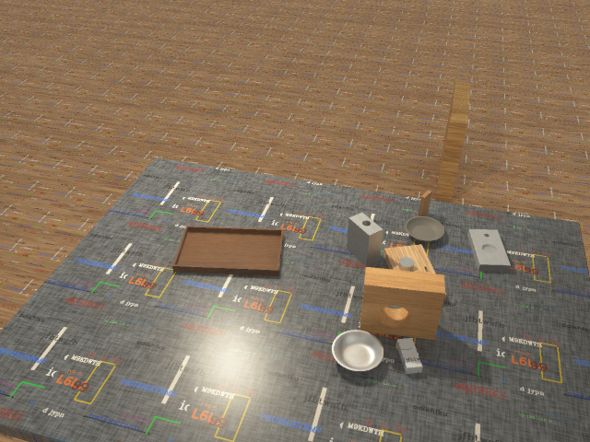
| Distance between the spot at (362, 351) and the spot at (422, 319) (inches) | 4.2 |
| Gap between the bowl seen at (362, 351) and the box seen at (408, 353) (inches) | 1.1 |
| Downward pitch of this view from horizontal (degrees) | 38 |
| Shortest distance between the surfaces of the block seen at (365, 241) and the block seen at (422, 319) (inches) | 4.5 |
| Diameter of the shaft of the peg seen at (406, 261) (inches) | 1.1 |
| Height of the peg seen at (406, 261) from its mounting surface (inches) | 0.5 |
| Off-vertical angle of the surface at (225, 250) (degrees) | 90 |
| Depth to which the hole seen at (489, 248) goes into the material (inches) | 0.2 |
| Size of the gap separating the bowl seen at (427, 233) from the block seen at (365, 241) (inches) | 3.4 |
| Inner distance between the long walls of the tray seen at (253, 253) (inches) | 4.4 |
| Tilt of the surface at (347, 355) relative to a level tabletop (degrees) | 2 |
